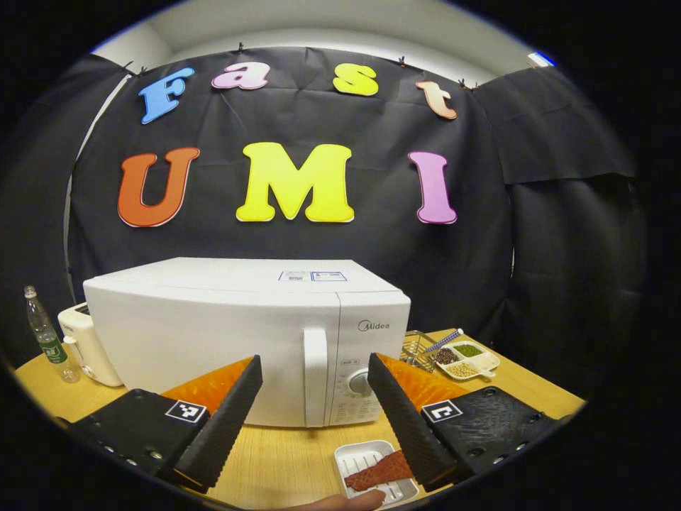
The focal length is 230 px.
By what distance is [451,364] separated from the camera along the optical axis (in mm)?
389

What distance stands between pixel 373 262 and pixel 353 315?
0.486m

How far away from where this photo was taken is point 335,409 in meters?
0.218

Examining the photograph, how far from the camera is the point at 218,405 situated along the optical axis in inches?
2.85

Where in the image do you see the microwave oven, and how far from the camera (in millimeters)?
(251,334), 184 millimeters

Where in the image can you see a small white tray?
[357, 461]

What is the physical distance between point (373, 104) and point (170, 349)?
0.952 metres

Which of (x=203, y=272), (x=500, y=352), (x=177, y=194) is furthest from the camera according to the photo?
(x=500, y=352)

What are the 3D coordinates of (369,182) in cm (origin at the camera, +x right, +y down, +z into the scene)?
(9.3, -25.7, 67.3)

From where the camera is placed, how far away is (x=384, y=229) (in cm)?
67.7

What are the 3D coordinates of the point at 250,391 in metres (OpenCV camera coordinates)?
(-0.052, 0.093, 0.106)

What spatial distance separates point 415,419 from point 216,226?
654 millimetres

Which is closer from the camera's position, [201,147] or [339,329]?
[339,329]

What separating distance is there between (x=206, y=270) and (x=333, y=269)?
19.7cm

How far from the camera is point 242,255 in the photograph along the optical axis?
593 mm

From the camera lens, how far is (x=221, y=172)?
0.562 metres

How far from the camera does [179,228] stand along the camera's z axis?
1.750 feet

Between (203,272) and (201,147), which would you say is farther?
(201,147)

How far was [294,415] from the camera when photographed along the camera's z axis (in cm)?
20.9
